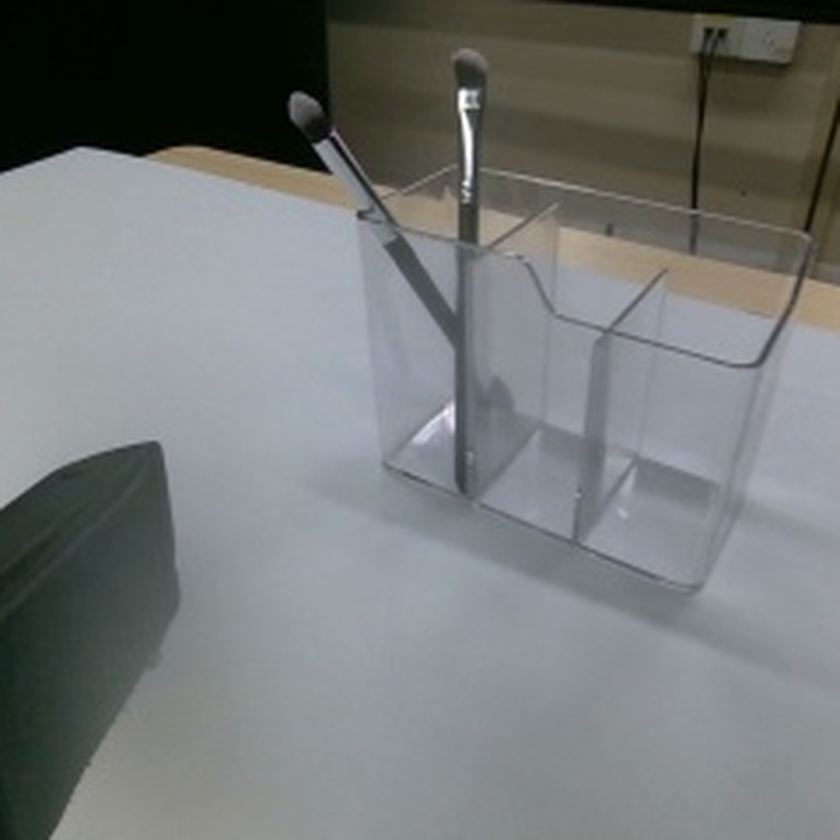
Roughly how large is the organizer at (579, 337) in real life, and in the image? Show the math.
True size ~ 12.5 cm
Opposite edges: (370, 308), (761, 416)
Apparent size = sqrt((761 - 370)**2 + (416 - 308)**2) = 406 px
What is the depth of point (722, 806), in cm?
18.6
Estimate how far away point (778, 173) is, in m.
1.388
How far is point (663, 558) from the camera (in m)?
0.240
